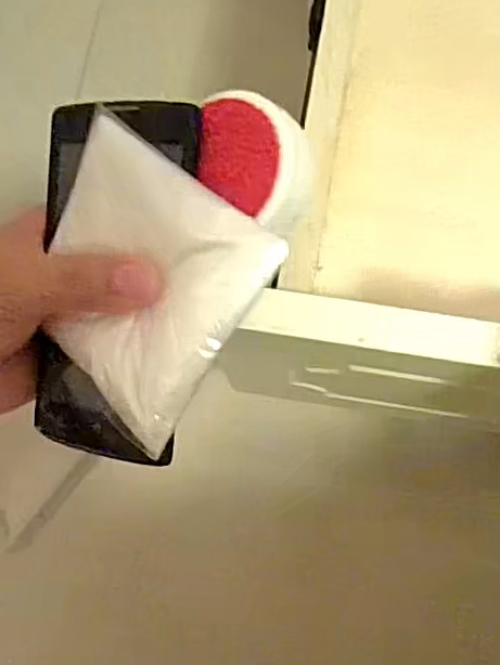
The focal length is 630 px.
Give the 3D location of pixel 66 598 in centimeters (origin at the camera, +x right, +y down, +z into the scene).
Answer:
(-16.9, 24.6, 56.5)

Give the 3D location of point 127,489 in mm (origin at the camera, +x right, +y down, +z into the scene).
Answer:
(-119, 154, 610)

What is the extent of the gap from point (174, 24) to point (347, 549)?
0.533 metres

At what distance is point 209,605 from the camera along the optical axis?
1.978ft

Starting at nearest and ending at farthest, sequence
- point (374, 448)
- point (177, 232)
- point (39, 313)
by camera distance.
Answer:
point (177, 232) → point (39, 313) → point (374, 448)

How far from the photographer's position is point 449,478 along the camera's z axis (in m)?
0.585

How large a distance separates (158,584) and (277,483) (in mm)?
152

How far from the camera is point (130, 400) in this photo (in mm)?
221

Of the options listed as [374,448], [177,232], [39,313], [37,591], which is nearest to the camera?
[177,232]

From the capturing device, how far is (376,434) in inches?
24.06

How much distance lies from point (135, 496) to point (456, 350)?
16.96 inches

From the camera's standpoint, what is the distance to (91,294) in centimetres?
23.1

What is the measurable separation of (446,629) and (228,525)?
0.761 feet

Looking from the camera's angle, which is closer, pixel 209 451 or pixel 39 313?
pixel 39 313

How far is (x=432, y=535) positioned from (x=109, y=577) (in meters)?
0.310

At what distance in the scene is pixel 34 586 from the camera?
1.813ft

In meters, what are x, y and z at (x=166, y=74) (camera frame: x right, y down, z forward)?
(-0.079, -0.245, 0.648)

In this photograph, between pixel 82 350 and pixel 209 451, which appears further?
pixel 209 451

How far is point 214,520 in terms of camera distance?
635 mm

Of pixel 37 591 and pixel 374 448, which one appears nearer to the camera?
pixel 37 591

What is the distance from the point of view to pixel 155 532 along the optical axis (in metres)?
0.610

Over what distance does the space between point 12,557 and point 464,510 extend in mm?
413

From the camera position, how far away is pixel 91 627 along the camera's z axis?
1.864ft
